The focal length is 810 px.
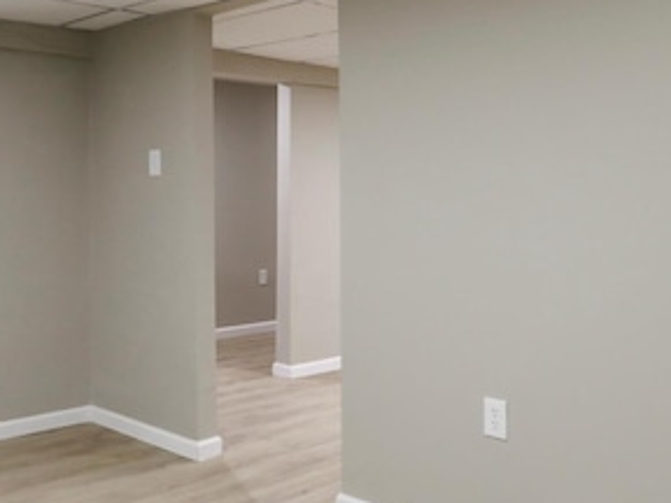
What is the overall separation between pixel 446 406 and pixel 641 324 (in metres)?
0.73

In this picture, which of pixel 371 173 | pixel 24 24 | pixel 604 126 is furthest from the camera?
pixel 24 24

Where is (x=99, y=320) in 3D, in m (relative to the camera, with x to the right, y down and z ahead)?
(-1.31, 0.38, 4.36)

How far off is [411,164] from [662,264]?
89 centimetres

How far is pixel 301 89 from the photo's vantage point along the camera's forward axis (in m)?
5.63

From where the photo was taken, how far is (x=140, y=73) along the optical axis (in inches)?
158

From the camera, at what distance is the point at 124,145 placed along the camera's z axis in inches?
162

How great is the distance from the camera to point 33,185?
4.10 m

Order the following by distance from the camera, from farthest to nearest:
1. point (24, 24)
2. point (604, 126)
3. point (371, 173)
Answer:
point (24, 24) > point (371, 173) > point (604, 126)

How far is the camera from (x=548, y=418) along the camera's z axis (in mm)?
2735

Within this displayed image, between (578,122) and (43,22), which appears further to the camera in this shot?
(43,22)

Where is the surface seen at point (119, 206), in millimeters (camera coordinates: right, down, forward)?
(-1149, -241, 4188)

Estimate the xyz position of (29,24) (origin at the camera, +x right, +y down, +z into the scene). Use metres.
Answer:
(-1.58, -1.18, 3.94)

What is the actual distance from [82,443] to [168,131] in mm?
1639

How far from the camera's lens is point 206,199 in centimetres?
381

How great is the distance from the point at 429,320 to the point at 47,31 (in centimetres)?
252

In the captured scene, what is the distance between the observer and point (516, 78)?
2.74 metres

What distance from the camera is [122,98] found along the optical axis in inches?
162

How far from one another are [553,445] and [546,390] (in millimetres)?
171

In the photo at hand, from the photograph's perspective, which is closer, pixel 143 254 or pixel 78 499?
pixel 78 499

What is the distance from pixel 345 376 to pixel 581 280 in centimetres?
99

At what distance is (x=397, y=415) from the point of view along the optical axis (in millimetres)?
3106
